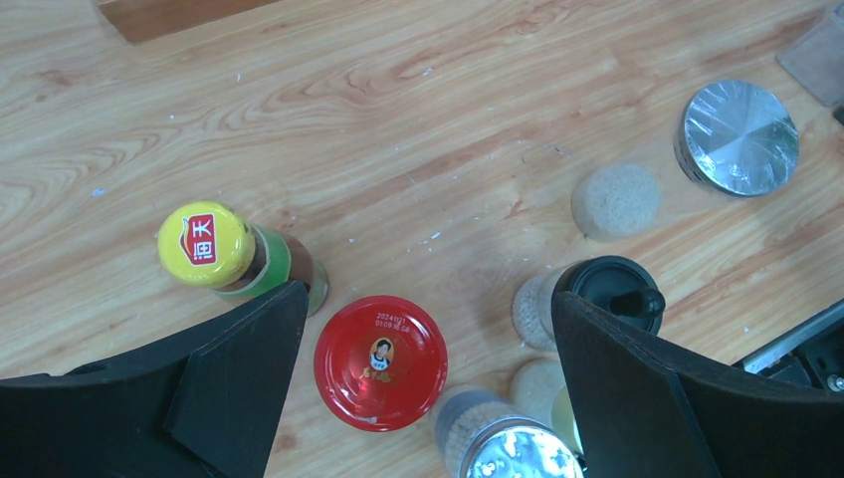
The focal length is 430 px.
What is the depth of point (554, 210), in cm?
37.9
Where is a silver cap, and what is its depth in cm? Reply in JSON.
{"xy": [737, 144], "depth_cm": 23.2}
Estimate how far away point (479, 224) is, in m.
0.369
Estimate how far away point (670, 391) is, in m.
0.076
